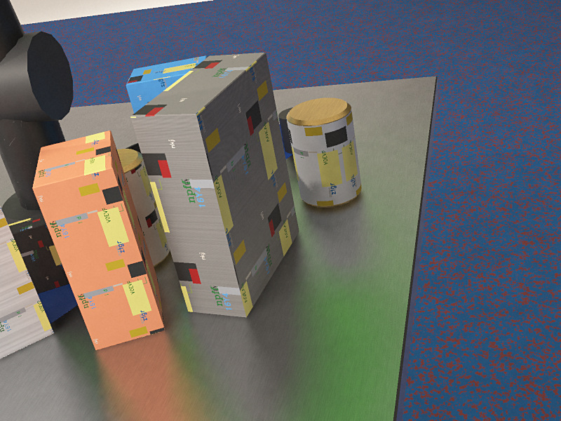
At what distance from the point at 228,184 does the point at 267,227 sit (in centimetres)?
9.6

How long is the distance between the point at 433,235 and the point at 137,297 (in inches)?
56.21

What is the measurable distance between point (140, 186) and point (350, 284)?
237mm

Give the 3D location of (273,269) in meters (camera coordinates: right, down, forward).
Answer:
(-0.007, 0.060, 0.699)

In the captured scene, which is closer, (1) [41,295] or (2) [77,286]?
(2) [77,286]

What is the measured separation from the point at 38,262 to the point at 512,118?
84.57 inches

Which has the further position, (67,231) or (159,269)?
(159,269)

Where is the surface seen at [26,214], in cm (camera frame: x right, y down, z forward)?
(-31.1, 0.5, 84.1)

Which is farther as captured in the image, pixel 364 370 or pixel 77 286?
pixel 77 286

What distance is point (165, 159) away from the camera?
0.579 metres

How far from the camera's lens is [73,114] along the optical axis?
4.164ft

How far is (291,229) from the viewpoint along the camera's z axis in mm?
740

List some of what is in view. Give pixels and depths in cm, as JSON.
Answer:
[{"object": "box", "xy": [220, 180], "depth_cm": 58.6}, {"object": "can", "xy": [325, 151], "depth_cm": 75.9}]

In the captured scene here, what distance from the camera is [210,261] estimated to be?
62.2 centimetres

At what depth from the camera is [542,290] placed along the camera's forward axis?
1.646 metres

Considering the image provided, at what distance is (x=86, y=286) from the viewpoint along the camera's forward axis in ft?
1.992

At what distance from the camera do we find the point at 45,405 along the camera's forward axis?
0.585 metres

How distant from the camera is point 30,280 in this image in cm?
64.2
